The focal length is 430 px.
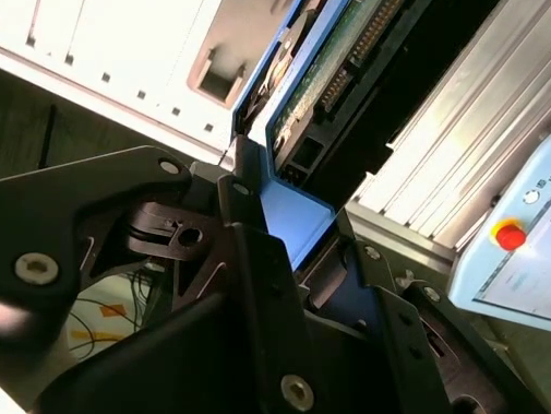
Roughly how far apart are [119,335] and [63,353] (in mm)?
1623

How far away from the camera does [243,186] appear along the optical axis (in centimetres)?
11.9

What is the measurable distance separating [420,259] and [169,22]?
1.388 feet

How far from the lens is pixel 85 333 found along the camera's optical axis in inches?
60.22

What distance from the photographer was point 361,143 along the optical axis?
12.7 centimetres

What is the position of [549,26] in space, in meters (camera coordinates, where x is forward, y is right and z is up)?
(0.444, 0.271, 0.179)

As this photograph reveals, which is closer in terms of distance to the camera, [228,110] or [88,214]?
[88,214]

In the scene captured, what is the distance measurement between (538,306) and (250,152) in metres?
0.592

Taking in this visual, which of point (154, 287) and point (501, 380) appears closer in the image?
point (501, 380)

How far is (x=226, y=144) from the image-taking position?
0.491 meters

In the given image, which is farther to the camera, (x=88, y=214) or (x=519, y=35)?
(x=519, y=35)

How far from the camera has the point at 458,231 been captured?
566 millimetres

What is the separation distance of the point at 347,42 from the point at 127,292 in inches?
57.59

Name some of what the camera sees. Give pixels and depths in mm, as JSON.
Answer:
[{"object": "teach pendant", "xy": [541, 228], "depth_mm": 526}]

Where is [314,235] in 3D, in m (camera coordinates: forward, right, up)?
(0.135, 0.012, -0.009)

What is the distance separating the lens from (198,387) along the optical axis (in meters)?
0.065

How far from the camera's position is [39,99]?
1.250 m

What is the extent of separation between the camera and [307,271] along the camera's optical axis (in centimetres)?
13.7
